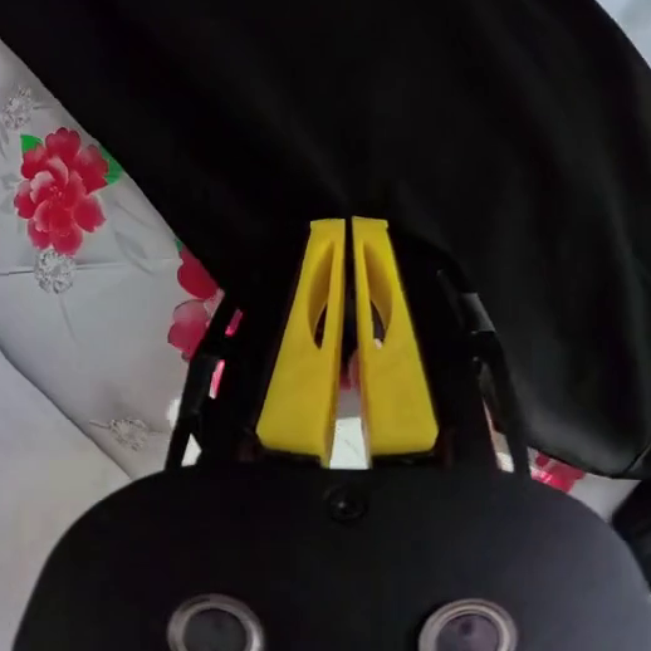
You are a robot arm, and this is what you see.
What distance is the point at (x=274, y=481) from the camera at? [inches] 2.2
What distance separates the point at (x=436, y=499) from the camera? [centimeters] 5.3
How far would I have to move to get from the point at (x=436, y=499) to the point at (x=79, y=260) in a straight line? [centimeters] 25.8
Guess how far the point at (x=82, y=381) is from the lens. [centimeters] 23.5
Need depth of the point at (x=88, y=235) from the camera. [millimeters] 209
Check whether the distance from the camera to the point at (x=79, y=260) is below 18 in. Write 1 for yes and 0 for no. 1
